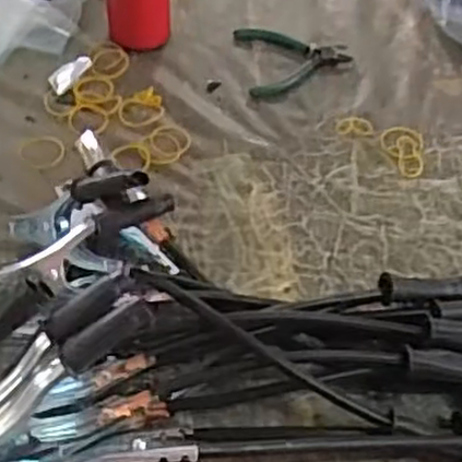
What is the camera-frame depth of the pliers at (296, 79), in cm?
79.5
